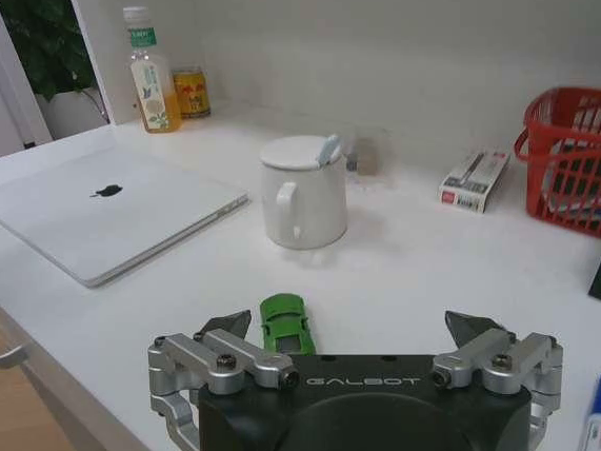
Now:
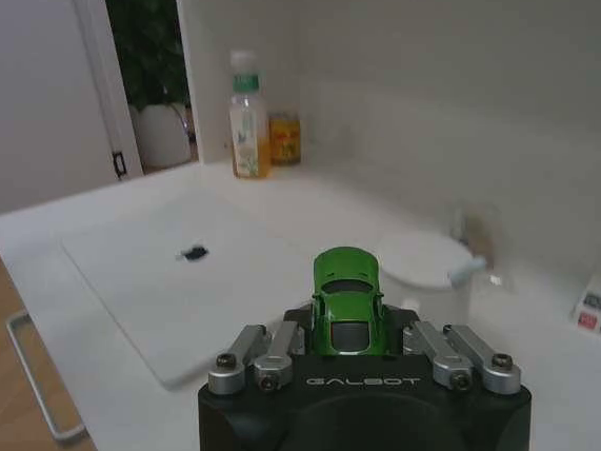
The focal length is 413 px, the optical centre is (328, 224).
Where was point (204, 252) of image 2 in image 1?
[119, 189]
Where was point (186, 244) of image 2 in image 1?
[102, 186]
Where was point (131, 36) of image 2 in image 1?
[23, 17]
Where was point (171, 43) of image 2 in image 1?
[70, 22]
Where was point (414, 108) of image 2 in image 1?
[306, 50]
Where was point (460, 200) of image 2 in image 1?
[356, 129]
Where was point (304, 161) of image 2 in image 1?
[214, 113]
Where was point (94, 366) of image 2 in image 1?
[20, 283]
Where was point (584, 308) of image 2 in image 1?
[444, 187]
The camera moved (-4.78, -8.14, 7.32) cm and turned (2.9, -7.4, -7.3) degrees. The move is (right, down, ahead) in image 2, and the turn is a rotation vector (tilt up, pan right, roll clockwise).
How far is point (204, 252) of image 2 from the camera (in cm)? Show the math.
In image 1: (119, 189)
Lens distortion: small
Without the rotation = (119, 189) rotated by (-2.9, 7.4, 7.3) degrees = (187, 190)
Shift in y = 190 - 252 = -62 px
Pixels from centre = 190 - 224 = -34 px
Depth = (focal length * move down - pixels from centre * move ahead) / shift = (413 * (-8.14) - (-34) * 7.32) / (-62) = (-3361.82 - (-248.88)) / (-62) = -3112.94 / (-62) = 50.2 cm
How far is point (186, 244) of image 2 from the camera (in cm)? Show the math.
In image 1: (102, 186)
Lens distortion: small
Without the rotation = (102, 186) rotated by (-2.9, 7.4, 7.3) degrees = (173, 185)
Shift in y = 185 - 244 = -59 px
Pixels from centre = 185 - 224 = -39 px
Depth = (focal length * move down - pixels from centre * move ahead) / shift = (413 * (-8.14) - (-39) * 7.32) / (-59) = (-3361.82 - (-285.48)) / (-59) = -3076.34 / (-59) = 52.1 cm
